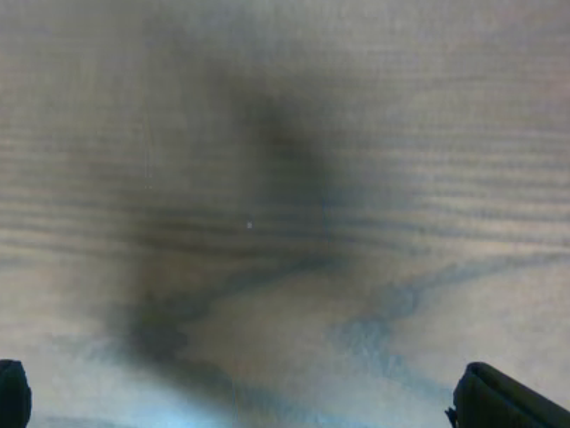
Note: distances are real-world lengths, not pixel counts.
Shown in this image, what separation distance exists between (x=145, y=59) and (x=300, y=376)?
16.8 cm

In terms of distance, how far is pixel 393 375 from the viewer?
0.197 metres

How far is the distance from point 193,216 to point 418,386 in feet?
0.399

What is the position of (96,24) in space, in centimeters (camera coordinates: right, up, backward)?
(-9.7, 9.7, -22.7)

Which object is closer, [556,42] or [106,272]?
[106,272]

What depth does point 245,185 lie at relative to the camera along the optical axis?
0.212m

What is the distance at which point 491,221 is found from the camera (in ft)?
0.702

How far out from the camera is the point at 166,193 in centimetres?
20.9

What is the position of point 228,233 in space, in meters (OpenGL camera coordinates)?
(-0.026, -0.009, -0.207)

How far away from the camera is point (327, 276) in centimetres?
20.5

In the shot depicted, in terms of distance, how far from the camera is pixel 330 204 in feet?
0.695

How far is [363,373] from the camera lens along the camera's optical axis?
196 millimetres

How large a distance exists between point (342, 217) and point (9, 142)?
0.540ft

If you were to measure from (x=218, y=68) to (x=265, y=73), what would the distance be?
0.91 inches

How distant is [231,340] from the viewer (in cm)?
19.6

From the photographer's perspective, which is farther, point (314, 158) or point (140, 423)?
point (314, 158)

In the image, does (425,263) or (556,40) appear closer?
(425,263)

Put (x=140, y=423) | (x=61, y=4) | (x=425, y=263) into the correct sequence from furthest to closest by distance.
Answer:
(x=61, y=4) > (x=425, y=263) > (x=140, y=423)

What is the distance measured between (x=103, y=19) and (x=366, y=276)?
0.601 ft

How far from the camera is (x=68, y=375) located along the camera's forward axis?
18.9 centimetres

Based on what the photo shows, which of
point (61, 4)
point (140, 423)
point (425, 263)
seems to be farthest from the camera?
point (61, 4)

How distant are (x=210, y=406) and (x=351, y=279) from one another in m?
0.082

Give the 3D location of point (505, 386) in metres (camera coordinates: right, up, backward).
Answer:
(0.040, -0.031, -0.086)
